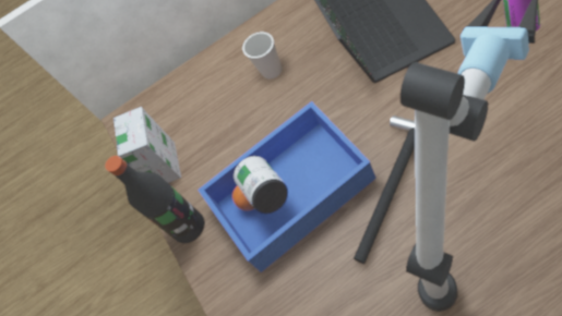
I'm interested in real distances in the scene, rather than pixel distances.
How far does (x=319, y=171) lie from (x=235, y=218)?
0.663 feet

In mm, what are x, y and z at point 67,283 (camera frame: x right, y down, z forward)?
(-735, 433, 2187)

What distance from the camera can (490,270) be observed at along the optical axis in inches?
42.57

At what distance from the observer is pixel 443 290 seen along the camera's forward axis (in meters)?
1.03

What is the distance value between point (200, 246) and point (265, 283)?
173 mm

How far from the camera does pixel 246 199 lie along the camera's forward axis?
1243 millimetres

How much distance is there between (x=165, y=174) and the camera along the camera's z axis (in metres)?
1.36

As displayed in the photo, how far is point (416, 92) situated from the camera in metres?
0.66

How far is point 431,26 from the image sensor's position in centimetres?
135.5

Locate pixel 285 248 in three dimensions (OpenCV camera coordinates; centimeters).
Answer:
(1.0, 18.0, 121.3)

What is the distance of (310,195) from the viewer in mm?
1261

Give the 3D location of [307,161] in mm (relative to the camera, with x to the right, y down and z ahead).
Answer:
(57, 8, 1301)

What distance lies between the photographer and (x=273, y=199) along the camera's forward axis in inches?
45.23

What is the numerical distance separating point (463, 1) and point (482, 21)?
0.56 meters

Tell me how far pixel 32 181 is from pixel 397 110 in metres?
1.70

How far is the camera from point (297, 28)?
149.0 centimetres
